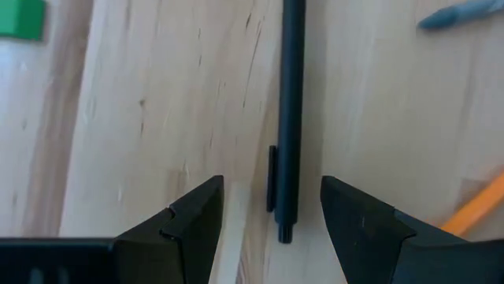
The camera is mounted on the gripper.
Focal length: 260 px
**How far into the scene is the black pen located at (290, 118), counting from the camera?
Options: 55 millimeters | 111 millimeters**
111 millimeters

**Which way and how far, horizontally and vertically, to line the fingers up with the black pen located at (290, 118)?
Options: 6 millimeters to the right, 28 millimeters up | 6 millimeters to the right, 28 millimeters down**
6 millimeters to the right, 28 millimeters up

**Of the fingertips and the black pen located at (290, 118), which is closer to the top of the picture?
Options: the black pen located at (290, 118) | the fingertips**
the black pen located at (290, 118)

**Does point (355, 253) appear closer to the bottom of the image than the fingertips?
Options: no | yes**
yes

